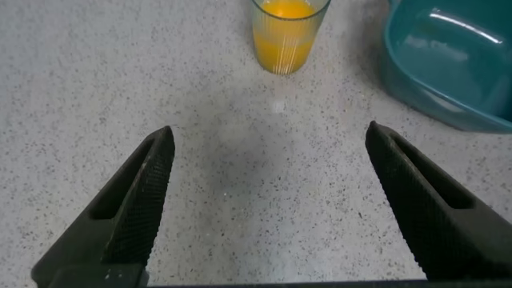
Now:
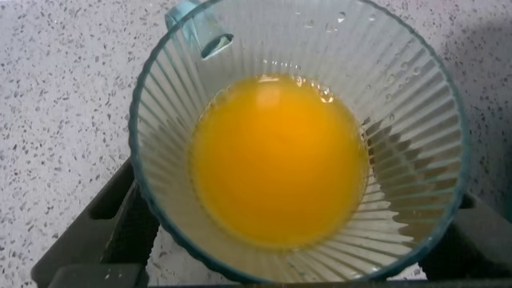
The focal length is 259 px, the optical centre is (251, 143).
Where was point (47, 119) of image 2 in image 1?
[176, 17]
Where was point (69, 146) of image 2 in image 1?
[187, 28]
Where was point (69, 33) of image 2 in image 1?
out of view
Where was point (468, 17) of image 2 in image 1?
out of view
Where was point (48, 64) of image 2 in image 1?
out of view
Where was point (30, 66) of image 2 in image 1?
out of view
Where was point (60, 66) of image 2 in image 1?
out of view
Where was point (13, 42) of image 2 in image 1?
out of view
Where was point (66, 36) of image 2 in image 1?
out of view
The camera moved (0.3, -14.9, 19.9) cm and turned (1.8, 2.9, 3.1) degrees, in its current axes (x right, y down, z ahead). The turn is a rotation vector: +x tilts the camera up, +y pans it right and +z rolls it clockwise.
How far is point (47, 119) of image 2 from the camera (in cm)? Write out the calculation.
Same point in image 1: (176, 17)
Lens distortion: small
Corrected for the turn = (176, 17) rotated by (-1.8, -2.9, -3.1) degrees = (156, 29)
Disparity in x = 156 - 47 = 109 px
Pixels from centre = 156 - 251 = -95 px
Depth = (focal length × move right - pixels from centre × move ahead) / disparity = (259 × 0.3 - (-95) × 19.9) / 109 = (77.7 - (-1890.5)) / 109 = 1968.2 / 109 = 18.1 cm
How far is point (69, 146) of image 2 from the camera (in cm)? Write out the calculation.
Same point in image 1: (187, 28)
Lens distortion: small
Corrected for the turn = (187, 28) rotated by (-1.8, -2.9, -3.1) degrees = (168, 40)
Disparity in y = 40 - 146 = -106 px
Pixels from centre = 40 - 143 = -103 px
Depth = (focal length × move down - pixels from centre × move ahead) / disparity = (259 × (-14.9) - (-103) × 19.9) / (-106) = (-3859.1 - (-2049.7)) / (-106) = -1809.4 / (-106) = 17.1 cm
